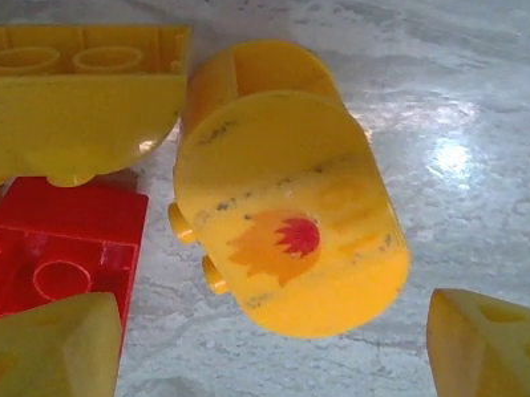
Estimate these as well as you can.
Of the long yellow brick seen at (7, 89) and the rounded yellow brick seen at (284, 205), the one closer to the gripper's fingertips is the rounded yellow brick.
